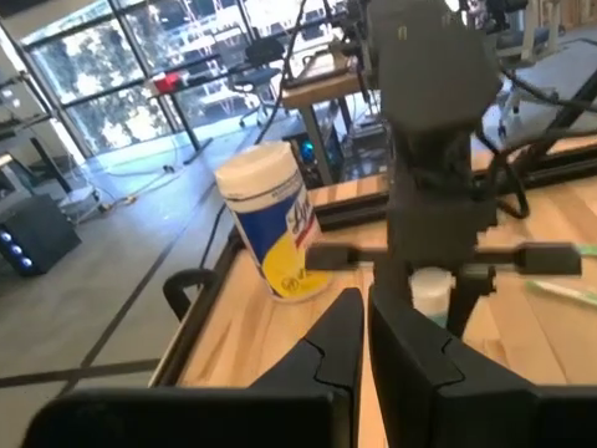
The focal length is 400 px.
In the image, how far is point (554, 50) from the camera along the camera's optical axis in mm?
2374

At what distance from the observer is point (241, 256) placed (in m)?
0.755

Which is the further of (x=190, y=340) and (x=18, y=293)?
(x=18, y=293)

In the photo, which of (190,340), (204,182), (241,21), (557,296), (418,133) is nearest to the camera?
(418,133)

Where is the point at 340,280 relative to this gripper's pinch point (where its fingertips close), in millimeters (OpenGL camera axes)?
(44, -64, -489)

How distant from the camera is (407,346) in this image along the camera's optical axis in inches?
2.73

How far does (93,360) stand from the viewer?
2150 millimetres

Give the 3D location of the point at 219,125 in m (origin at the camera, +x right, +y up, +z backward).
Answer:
(-0.951, 1.204, -5.006)

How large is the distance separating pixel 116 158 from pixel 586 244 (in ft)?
18.654

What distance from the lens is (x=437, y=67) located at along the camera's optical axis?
0.205 meters

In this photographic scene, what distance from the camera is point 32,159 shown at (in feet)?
15.593

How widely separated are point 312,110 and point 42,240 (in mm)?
2669

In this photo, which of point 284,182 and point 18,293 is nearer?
point 284,182

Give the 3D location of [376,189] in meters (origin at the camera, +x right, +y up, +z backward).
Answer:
(0.155, 0.068, -0.792)

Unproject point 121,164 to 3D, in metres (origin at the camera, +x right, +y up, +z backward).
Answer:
(-2.270, 0.759, -5.368)

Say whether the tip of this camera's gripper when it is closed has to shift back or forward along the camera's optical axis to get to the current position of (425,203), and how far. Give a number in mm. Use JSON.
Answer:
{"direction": "forward", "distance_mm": 115}

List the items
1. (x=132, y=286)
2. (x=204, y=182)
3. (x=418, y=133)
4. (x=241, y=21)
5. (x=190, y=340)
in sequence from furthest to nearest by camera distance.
(x=241, y=21) → (x=204, y=182) → (x=132, y=286) → (x=190, y=340) → (x=418, y=133)

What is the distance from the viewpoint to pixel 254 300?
629 mm

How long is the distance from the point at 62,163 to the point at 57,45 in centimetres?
137.4

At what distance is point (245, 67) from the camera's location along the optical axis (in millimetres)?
4382

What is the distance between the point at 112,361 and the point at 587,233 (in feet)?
7.108

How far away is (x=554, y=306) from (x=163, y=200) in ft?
12.707

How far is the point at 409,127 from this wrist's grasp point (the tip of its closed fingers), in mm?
126

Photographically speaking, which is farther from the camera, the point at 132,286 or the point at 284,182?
the point at 132,286

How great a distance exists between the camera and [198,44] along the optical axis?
4.627 meters

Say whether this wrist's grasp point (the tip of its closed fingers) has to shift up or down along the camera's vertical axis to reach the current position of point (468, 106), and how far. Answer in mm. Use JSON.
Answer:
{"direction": "up", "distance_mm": 79}

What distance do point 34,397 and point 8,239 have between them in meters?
1.717
